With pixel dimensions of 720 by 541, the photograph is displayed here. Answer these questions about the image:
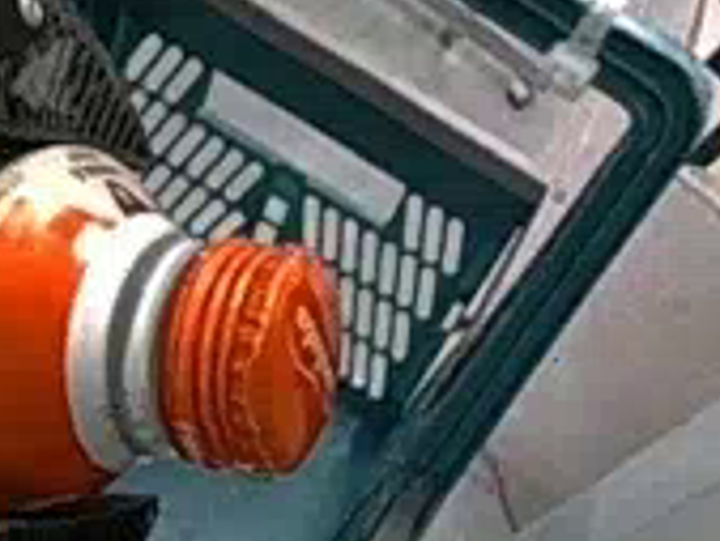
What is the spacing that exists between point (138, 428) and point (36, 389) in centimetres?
1.7

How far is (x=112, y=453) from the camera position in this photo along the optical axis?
0.520 ft

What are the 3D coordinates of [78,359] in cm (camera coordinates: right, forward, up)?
(-4.4, 15.1, -1.4)

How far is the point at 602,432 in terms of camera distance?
1.183 metres

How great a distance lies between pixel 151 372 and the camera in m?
0.153

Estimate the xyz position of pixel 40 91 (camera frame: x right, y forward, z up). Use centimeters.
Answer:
(-5.4, 16.5, 3.0)

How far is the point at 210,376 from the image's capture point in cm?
15.1

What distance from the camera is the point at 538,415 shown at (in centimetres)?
121.0

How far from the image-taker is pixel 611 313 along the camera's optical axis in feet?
3.589

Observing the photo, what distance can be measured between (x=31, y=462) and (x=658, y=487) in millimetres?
192

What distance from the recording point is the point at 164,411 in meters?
0.154

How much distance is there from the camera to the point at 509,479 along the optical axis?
4.202 feet

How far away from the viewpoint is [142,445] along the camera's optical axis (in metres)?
0.159

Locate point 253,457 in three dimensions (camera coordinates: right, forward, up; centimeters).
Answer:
(-1.8, 15.7, -3.2)
